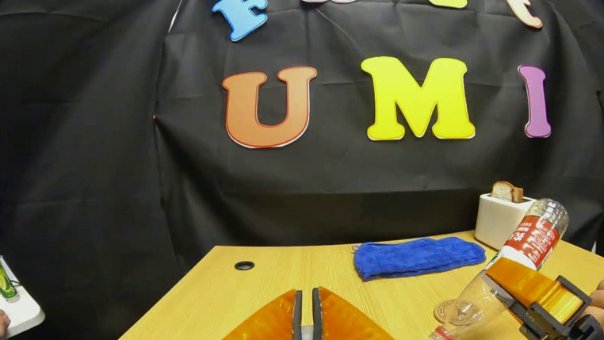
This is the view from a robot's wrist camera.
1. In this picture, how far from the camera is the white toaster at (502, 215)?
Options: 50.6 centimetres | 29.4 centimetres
50.6 centimetres
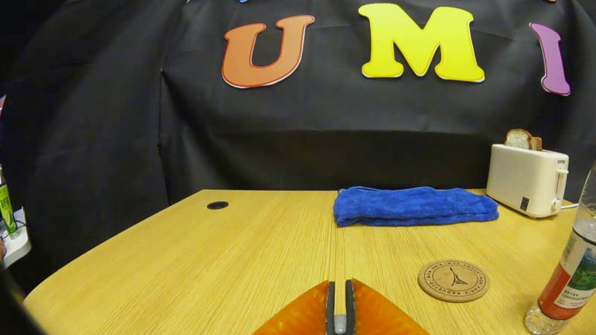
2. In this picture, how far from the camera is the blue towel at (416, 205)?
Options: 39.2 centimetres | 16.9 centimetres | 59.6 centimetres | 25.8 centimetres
39.2 centimetres
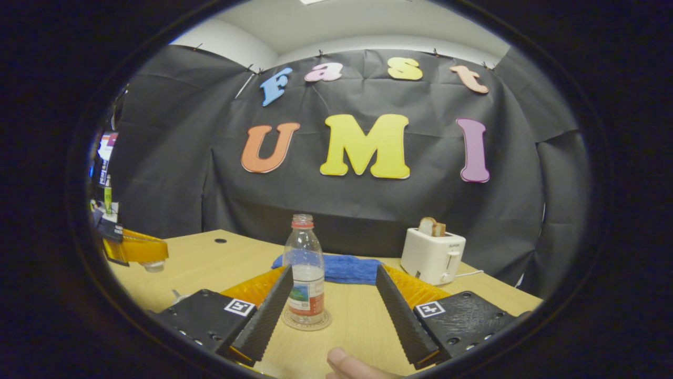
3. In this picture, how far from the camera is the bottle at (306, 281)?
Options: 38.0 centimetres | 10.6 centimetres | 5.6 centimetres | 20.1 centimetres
20.1 centimetres
